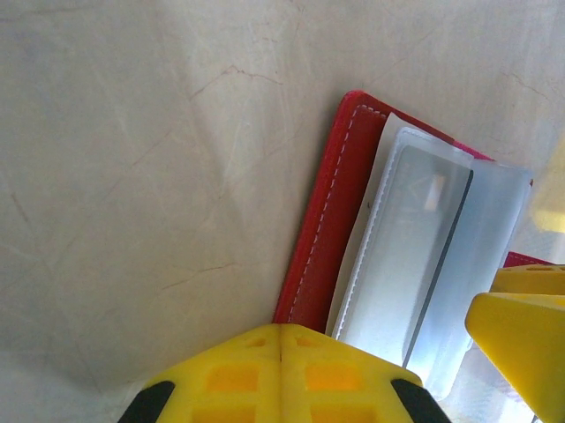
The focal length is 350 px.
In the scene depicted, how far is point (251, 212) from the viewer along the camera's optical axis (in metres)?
0.078

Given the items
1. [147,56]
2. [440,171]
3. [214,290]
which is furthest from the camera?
[440,171]

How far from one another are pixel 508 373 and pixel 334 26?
0.111m

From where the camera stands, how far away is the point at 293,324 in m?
0.089

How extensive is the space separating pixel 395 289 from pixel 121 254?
3.04 inches

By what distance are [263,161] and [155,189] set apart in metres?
0.024

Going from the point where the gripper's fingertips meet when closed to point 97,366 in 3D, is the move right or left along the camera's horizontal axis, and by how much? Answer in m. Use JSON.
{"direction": "left", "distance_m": 0.035}

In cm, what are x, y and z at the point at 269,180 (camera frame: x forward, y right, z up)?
(7.9, -0.2, 0.7)

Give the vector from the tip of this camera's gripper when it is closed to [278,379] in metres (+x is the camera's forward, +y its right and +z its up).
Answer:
(-0.030, -0.001, 0.005)

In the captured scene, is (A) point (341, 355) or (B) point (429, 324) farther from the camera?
(B) point (429, 324)

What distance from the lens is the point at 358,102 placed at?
8.5 centimetres

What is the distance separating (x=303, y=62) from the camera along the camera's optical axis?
0.075 m

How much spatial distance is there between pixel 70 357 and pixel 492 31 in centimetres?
15.9

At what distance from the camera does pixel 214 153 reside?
0.224 feet

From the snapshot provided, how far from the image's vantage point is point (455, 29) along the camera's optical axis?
109 mm

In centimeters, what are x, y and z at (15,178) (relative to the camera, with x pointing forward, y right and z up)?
(5.0, -3.8, 0.5)

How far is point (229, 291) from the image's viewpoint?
0.081 metres

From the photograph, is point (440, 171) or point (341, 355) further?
point (440, 171)

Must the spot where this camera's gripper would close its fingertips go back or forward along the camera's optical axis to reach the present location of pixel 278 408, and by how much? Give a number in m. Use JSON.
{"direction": "back", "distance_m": 0.037}

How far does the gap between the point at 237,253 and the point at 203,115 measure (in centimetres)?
3.2

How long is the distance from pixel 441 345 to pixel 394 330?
35 millimetres

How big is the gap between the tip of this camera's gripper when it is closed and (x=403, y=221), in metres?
0.047

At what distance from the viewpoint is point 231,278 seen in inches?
3.15

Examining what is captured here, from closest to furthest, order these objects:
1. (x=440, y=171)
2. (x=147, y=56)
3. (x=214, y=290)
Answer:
1. (x=147, y=56)
2. (x=214, y=290)
3. (x=440, y=171)

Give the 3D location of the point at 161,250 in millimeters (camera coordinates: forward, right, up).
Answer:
(67, -23, -7)

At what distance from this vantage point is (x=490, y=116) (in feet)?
0.467
